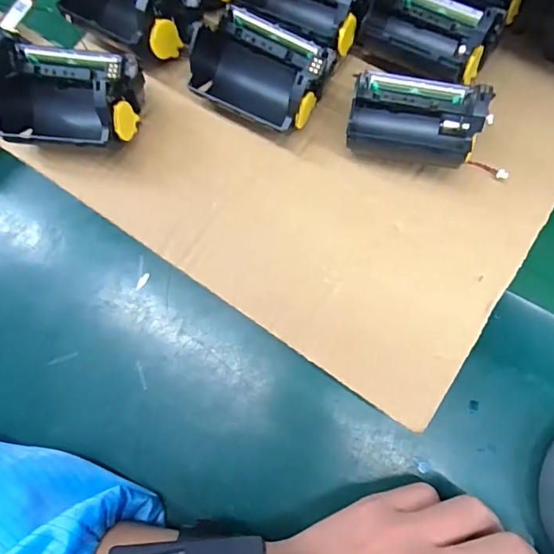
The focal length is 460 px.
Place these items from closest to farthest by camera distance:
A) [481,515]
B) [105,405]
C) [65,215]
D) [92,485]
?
[481,515], [92,485], [105,405], [65,215]

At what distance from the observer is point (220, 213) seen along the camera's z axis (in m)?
0.261

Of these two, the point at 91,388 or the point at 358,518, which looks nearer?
the point at 358,518

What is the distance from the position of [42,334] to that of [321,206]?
19.9 cm

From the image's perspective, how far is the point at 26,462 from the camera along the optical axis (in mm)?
248

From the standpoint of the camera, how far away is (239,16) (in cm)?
26.6

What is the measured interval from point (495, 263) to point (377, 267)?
68 mm

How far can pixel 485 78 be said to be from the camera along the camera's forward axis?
0.964 feet

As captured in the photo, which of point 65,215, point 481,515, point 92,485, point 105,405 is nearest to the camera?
point 481,515

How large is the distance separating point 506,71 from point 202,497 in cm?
32.6

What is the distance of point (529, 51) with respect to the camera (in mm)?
297

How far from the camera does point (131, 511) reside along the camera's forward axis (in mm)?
258

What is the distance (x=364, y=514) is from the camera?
23.9 cm

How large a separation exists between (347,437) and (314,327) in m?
0.087

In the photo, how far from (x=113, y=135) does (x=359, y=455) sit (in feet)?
0.767

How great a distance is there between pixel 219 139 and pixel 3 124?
0.115m

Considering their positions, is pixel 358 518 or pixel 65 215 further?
pixel 65 215

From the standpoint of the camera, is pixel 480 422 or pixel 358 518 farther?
pixel 480 422

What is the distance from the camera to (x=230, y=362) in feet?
0.972

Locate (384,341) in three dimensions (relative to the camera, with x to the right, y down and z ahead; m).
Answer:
(0.058, 0.035, 0.244)

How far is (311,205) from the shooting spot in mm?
266

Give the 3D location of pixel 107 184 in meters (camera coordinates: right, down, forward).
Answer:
(-0.095, -0.051, 0.261)

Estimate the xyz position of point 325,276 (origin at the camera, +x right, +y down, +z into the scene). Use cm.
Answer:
(2.7, 0.0, 25.4)
